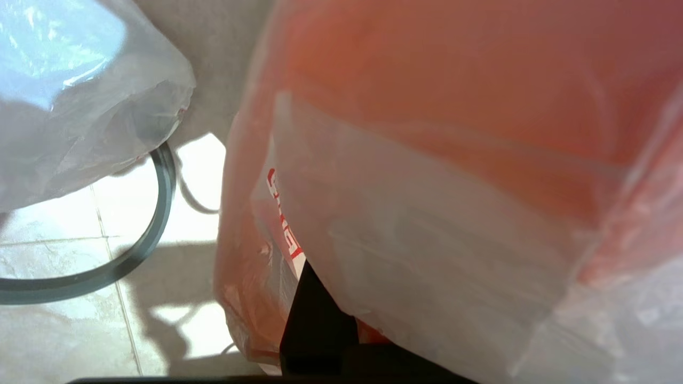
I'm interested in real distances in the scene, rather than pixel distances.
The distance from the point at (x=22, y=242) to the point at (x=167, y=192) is 137mm.
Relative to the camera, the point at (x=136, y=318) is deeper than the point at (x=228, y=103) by 62mm.
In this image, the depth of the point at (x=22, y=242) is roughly 335mm.
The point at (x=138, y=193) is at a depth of 349mm.
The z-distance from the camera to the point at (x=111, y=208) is 347mm.
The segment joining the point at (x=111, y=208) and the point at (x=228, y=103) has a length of 157mm.
